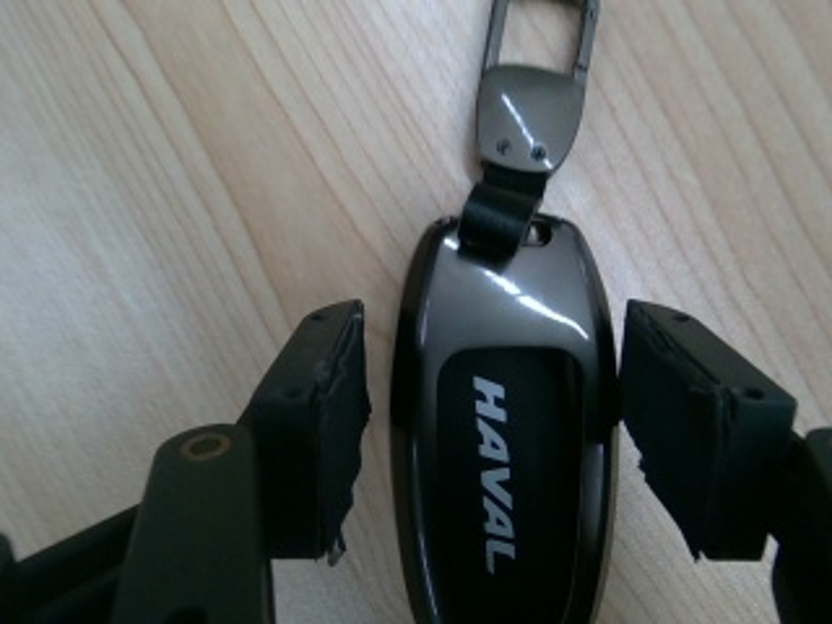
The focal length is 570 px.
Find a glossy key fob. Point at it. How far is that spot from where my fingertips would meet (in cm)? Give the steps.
Where the fingertips would meet: at (490, 344), depth ~ 11.2 cm
Glossy key fob: at (503, 435), depth ~ 8.5 cm
Forward = object depth - fingertip depth = 8.5 - 11.2 = -2.7 cm
Right of the fingertips ~ 0.0 cm
Down from the fingertips ~ 1.2 cm
Straight-line distance = sqrt(forward**2 + right**2 + down**2) = sqrt((-2.7)**2 + 0.0**2 + 1.2**2) = 3.0 cm
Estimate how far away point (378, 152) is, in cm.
11.6
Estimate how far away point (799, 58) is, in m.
0.120
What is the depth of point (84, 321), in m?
0.113
